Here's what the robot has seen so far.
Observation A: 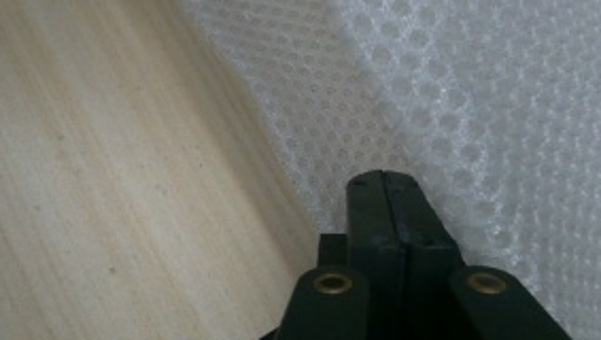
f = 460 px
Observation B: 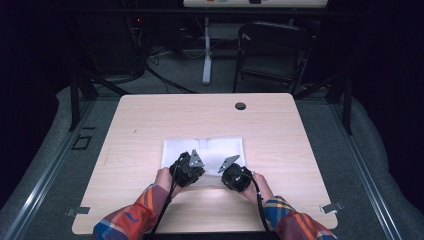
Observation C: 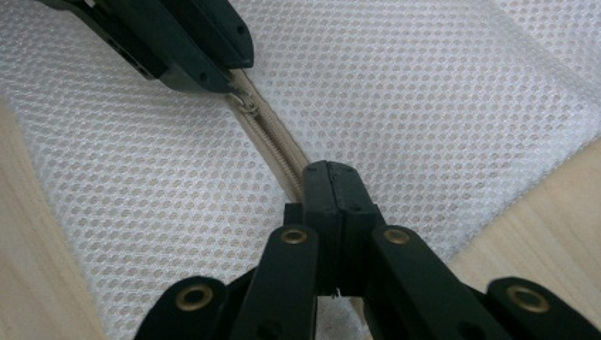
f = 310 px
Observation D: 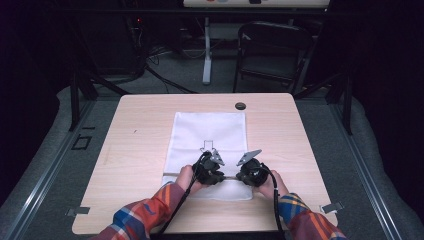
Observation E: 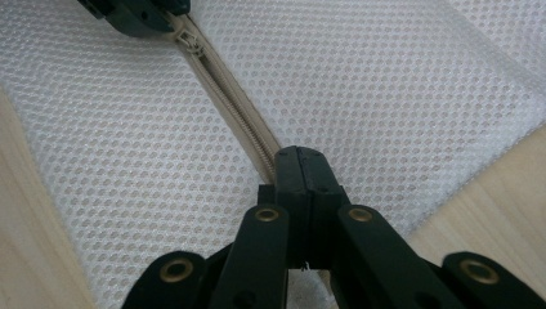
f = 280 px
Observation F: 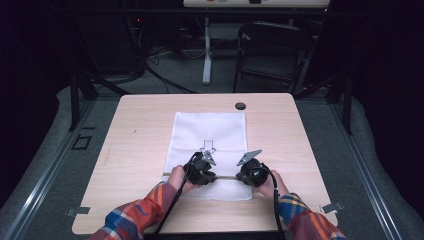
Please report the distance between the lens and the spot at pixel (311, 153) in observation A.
10.9 cm

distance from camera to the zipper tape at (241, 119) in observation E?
11.8 cm

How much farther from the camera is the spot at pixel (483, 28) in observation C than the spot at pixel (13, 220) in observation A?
2.1 cm

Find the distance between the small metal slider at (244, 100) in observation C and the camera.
12.1 cm

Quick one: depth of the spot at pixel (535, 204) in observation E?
11.5 cm

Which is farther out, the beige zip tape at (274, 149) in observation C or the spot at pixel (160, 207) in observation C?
The beige zip tape at (274, 149) in observation C

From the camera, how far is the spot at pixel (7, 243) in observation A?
11.3 cm

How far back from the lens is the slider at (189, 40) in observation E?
12.6 cm

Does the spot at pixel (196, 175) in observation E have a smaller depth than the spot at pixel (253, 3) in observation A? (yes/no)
Yes

